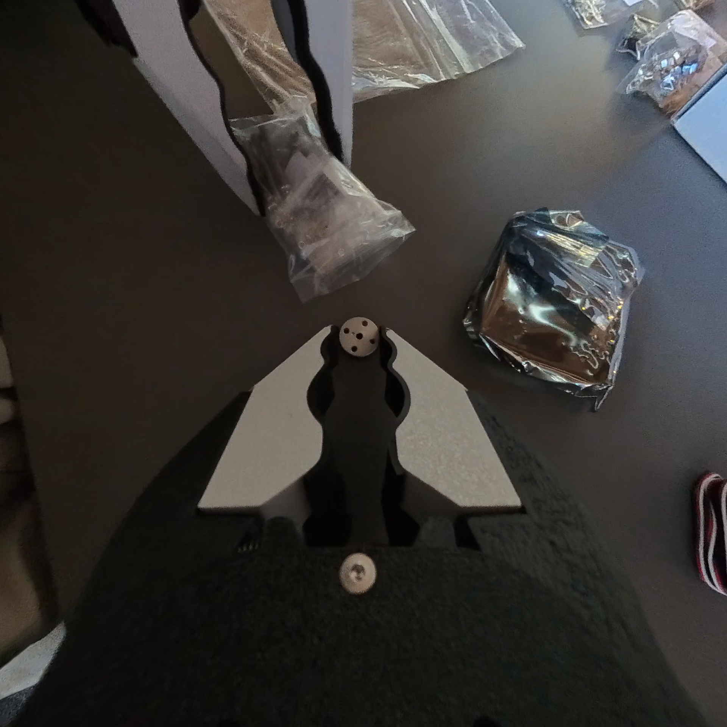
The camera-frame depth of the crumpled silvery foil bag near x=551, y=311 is 13.8cm.
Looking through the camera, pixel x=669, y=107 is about 19.1cm away.
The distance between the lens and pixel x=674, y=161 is 18.8cm.
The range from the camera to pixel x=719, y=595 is 13.5cm.
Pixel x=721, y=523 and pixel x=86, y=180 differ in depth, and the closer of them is pixel x=721, y=523.
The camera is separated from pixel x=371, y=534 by 13.5cm.
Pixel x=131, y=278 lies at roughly 15.6cm from the camera.
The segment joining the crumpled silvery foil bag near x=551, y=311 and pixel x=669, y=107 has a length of 18.1cm.
